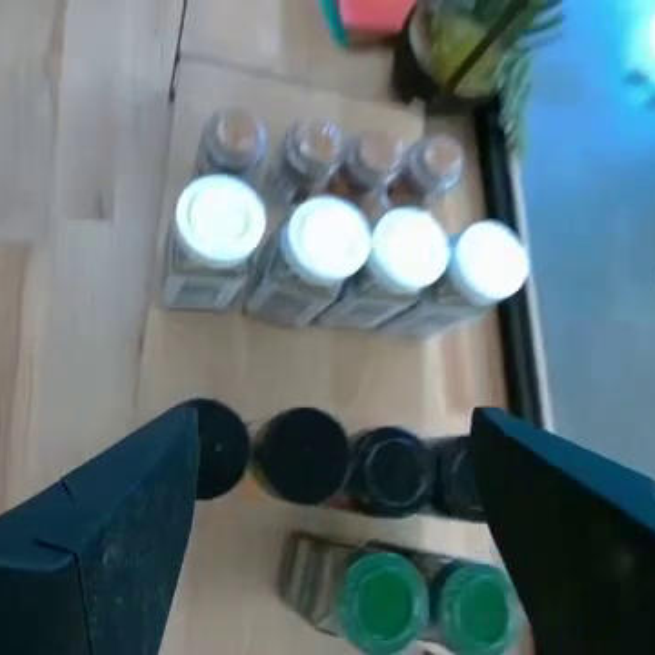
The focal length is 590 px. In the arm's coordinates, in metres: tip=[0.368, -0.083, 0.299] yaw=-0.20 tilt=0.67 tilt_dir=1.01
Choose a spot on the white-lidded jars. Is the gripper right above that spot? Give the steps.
White-lidded jars: pixel (324, 244)
Going straight down, the gripper lands at: (173, 470)
Error right in the picture ~ 0.056 m
Error up in the picture ~ 0.110 m
Picture right, in the arm's axes = (cos(yaw), sin(yaw)) = (cos(-0.20), sin(-0.20)) = (0.980, -0.199)
Picture up, in the arm's axes = (-sin(yaw), cos(yaw)) = (0.199, 0.980)
Move = error right * picture right + error up * picture up = 0.056 * (0.980, -0.199) + 0.110 * (0.199, 0.980) = (0.077, 0.097) m
Target = tip + move = (0.368, -0.083) + (0.077, 0.097) = (0.445, 0.014) m
Distance to move = sqrt(0.077**2 + 0.097**2) = 0.124 m
Lined up (within 0.02 m)? 0.124 >= 0.02, so no
